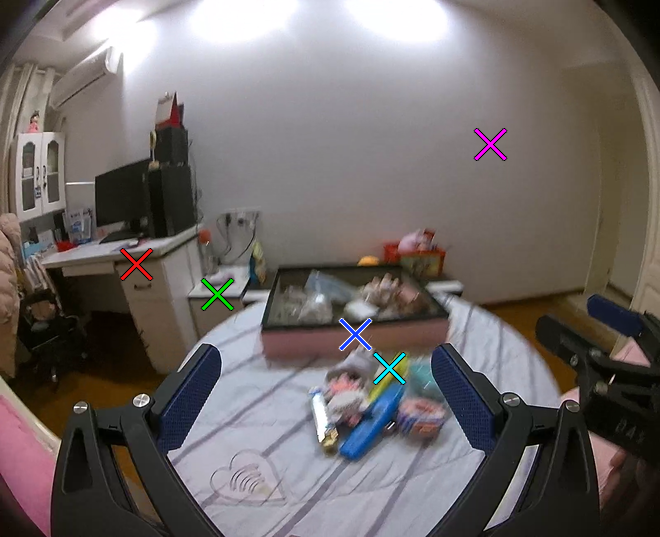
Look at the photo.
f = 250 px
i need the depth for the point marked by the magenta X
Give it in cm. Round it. 133
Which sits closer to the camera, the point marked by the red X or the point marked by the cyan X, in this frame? point marked by the cyan X
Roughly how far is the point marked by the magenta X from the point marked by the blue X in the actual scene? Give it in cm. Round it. 178
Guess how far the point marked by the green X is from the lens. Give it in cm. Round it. 117
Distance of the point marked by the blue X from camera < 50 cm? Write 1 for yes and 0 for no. 1
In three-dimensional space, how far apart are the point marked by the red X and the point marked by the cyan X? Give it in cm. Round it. 113
